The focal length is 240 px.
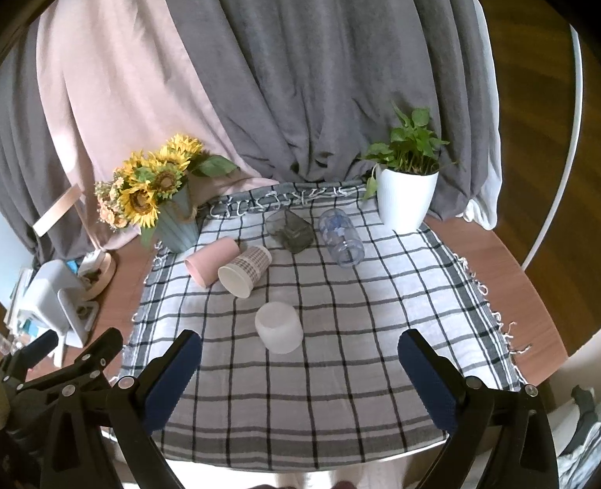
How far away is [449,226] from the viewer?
20.65 inches

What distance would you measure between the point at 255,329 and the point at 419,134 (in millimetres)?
452

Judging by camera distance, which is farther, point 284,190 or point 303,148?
point 284,190

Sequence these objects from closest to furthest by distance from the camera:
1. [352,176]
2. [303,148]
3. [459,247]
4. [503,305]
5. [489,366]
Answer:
1. [489,366]
2. [503,305]
3. [459,247]
4. [303,148]
5. [352,176]

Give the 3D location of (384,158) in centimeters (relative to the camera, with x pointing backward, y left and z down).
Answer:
(-41.9, -15.9, -16.6)

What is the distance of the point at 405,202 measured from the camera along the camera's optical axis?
0.462m

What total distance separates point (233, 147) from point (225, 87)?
0.675 feet

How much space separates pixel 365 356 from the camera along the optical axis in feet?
1.055

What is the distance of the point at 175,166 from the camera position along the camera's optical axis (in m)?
0.419

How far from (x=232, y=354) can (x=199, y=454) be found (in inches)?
7.07

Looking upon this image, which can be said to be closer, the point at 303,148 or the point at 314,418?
the point at 314,418

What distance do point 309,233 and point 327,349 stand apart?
0.799 feet

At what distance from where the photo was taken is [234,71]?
0.394m

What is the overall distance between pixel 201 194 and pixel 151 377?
2.060ft

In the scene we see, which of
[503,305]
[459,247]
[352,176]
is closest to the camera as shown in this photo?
[503,305]

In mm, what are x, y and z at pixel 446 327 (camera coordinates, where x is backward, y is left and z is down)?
(-329, -245, 134)

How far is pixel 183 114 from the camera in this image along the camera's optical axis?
463mm

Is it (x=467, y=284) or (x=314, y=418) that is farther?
(x=467, y=284)

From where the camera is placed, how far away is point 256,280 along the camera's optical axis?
0.431 meters

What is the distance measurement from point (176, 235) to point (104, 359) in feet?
1.545

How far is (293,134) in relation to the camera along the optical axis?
1.787ft

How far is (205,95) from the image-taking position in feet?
1.651

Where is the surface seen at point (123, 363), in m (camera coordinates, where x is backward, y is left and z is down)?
(-0.334, 0.352, 0.227)
